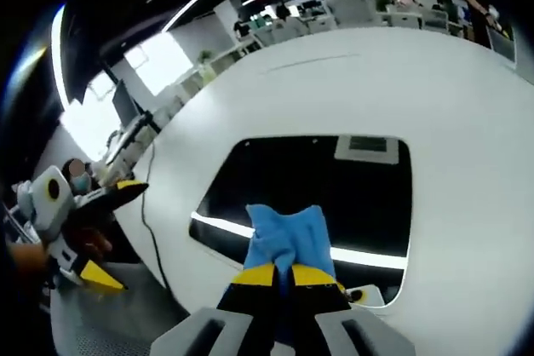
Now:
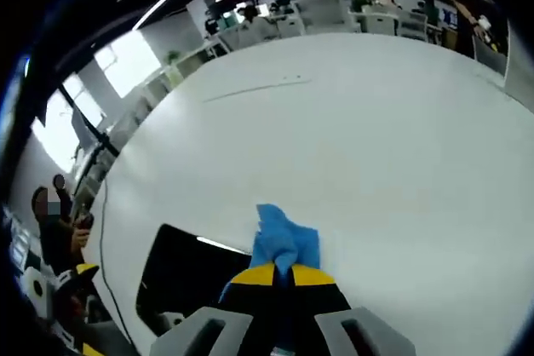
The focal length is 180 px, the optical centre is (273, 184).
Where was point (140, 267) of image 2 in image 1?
[204, 187]
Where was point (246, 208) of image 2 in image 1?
[330, 116]
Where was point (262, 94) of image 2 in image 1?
[319, 61]
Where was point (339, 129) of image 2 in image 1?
[389, 76]
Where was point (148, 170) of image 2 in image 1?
[211, 119]
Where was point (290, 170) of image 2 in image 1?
[361, 95]
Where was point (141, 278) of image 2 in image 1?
[204, 196]
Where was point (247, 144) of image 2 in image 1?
[318, 86]
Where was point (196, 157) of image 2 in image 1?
[269, 99]
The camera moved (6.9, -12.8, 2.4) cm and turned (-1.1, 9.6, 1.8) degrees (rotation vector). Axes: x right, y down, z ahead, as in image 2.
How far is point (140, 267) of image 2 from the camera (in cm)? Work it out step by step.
In image 1: (204, 187)
Lens distortion: too large to triangulate
Depth by eye ≈ 20.6 cm
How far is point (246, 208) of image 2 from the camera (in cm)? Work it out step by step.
In image 1: (330, 116)
Lens distortion: too large to triangulate
Depth by eye ≈ 21.0 cm
